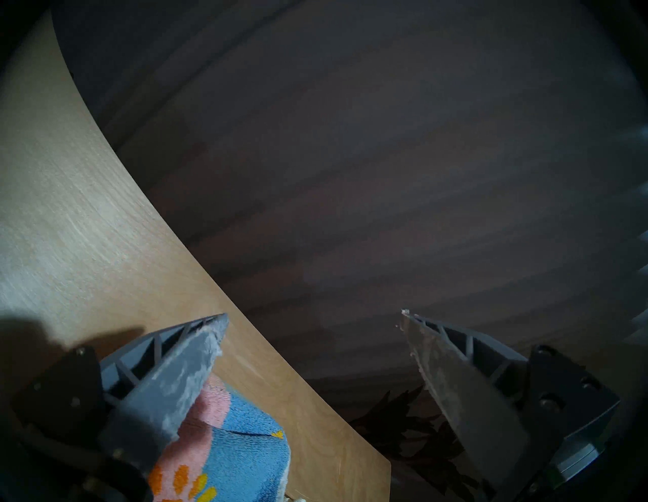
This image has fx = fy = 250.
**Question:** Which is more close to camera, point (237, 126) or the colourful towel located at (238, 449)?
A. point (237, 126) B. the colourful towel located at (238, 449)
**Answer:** B

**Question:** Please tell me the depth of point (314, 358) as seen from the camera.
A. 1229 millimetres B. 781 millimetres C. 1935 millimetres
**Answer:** A

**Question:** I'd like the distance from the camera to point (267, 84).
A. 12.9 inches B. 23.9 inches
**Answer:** B

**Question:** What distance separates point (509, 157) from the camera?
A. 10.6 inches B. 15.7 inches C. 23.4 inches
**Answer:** C

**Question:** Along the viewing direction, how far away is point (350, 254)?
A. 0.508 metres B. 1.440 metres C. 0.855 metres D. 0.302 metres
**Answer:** C

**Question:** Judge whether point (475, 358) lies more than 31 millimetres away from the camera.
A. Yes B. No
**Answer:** A

